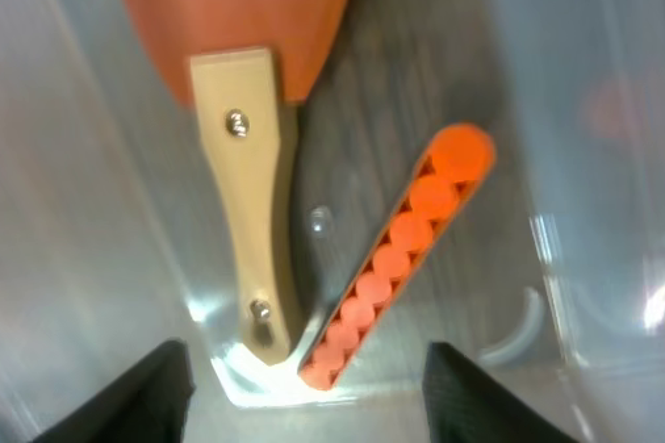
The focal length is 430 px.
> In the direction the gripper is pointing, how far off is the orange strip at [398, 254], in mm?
57 millimeters more.
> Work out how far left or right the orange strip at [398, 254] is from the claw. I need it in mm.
33 millimeters to the right.
